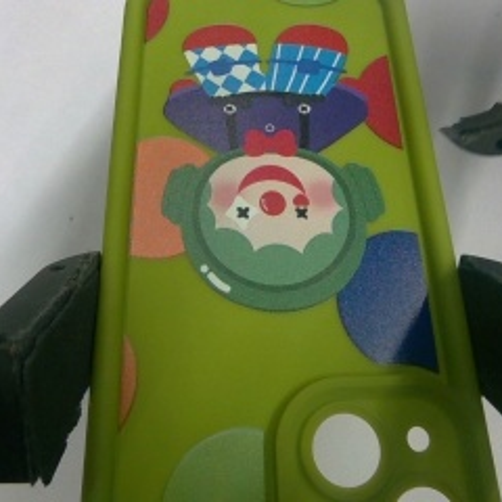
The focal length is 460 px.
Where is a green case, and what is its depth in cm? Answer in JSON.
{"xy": [283, 385], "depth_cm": 7.8}
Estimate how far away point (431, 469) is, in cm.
7.3
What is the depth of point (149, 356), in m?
0.080
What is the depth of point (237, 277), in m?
0.084
